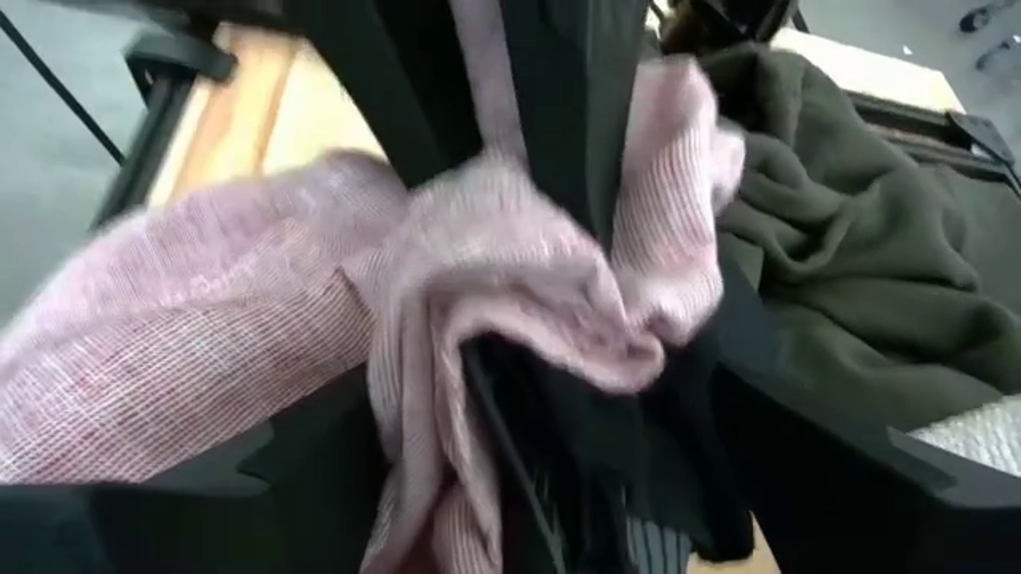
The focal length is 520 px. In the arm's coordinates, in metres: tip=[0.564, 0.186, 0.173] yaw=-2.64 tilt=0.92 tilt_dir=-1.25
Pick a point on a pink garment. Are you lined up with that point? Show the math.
Pink garment: at (496, 257)
Going straight down, the gripper lands at: (564, 378)
Gap right in the picture ≈ -0.022 m
Gap up in the picture ≈ -0.001 m
Picture right, in the arm's axes = (cos(yaw), sin(yaw)) = (cos(-2.64), sin(-2.64)) = (-0.877, -0.481)
Picture up, in the arm's axes = (-sin(yaw), cos(yaw)) = (0.481, -0.877)
Move = gap right × picture right + gap up × picture up = -0.022 × (-0.877, -0.481) + (-0.001) × (0.481, -0.877) = (0.019, 0.011) m
Goal = tip + move = (0.564, 0.186) + (0.019, 0.011) = (0.583, 0.197) m
Length of the move = √(0.019² + 0.011²) = 0.022 m
Lined up (within 0.02 m)? 0.022 ≥ 0.02, so no
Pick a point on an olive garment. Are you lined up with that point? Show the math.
Olive garment: at (862, 239)
Going straight down, the gripper lands at: (564, 378)
Gap right in the picture ≈ 0.222 m
Gap up in the picture ≈ 0.142 m
Picture right, in the arm's axes = (cos(yaw), sin(yaw)) = (cos(-2.64), sin(-2.64)) = (-0.877, -0.481)
Picture up, in the arm's axes = (-sin(yaw), cos(yaw)) = (0.481, -0.877)
Move = gap right × picture right + gap up × picture up = 0.222 × (-0.877, -0.481) + 0.142 × (0.481, -0.877) = (-0.126, -0.231) m
Goal = tip + move = (0.564, 0.186) + (-0.126, -0.231) = (0.438, -0.045) m
Length of the move = √((-0.126)² + (-0.231)²) = 0.263 m
Lined up (within 0.02 m)? 0.263 ≥ 0.02, so no
